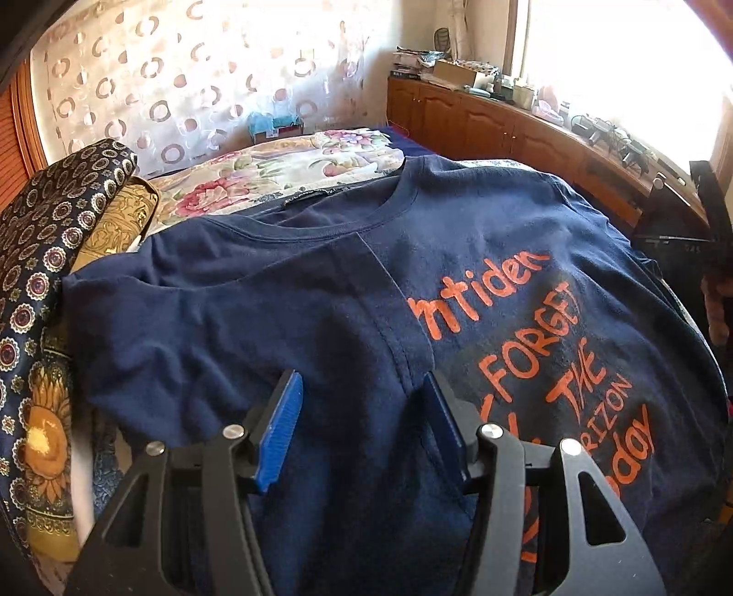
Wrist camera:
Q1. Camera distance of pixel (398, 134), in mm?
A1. approximately 1180 millimeters

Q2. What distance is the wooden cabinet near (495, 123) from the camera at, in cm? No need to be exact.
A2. approximately 111 centimeters

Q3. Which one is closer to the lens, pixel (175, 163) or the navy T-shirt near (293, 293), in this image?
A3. the navy T-shirt near (293, 293)

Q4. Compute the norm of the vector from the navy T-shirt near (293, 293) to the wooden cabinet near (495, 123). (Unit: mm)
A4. approximately 1508 millimeters

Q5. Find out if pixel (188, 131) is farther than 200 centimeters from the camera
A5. no

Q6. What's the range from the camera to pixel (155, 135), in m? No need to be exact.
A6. approximately 1.14 meters

